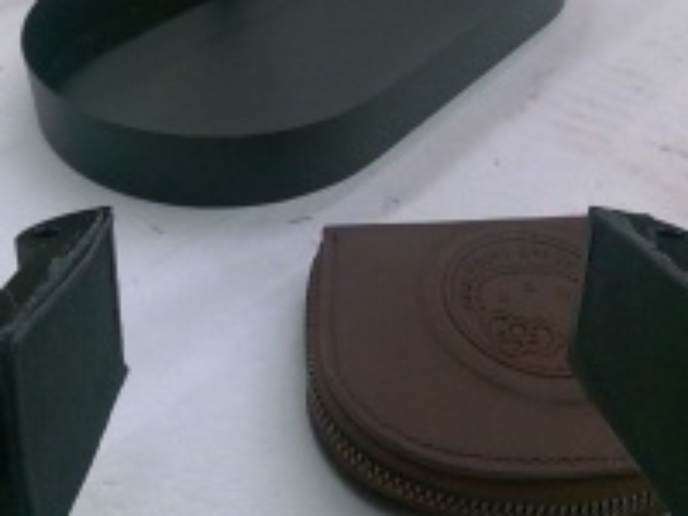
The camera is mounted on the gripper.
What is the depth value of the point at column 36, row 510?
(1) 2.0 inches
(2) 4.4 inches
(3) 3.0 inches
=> (3) 3.0 inches
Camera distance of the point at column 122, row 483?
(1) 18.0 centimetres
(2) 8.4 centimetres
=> (1) 18.0 centimetres
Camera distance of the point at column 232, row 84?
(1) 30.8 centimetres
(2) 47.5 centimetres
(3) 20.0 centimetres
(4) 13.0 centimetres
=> (1) 30.8 centimetres
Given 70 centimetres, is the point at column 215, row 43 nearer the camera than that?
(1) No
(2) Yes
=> (2) Yes
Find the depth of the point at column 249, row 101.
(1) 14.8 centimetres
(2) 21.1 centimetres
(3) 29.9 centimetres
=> (3) 29.9 centimetres
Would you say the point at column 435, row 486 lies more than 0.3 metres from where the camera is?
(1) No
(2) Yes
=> (1) No
